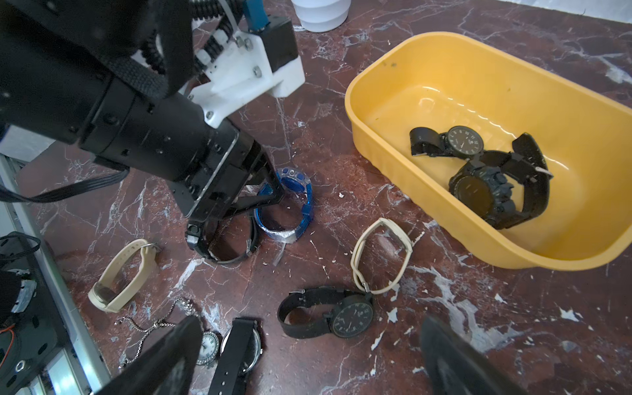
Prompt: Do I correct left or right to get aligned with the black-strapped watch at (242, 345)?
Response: Easy: left.

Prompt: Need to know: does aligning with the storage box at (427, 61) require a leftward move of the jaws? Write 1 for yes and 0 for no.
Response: 0

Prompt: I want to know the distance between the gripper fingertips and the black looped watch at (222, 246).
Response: Around 19.8 centimeters, I'd say.

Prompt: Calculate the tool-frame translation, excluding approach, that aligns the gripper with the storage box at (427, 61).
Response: The sideways and vertical offset from the gripper's axis to the storage box at (427, 61) is 15.0 centimeters to the right and 10.8 centimeters up.

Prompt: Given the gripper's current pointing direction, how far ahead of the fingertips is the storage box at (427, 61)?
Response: Roughly 26.6 centimeters ahead of the tips.

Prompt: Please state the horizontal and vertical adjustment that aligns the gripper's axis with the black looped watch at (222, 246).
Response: Go 10.5 centimeters to the left and 7.7 centimeters down.

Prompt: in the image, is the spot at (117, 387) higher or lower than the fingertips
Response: The spot at (117, 387) is lower in the image.

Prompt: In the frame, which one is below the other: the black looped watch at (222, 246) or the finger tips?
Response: The finger tips appear below the black looped watch at (222, 246) in the frame.

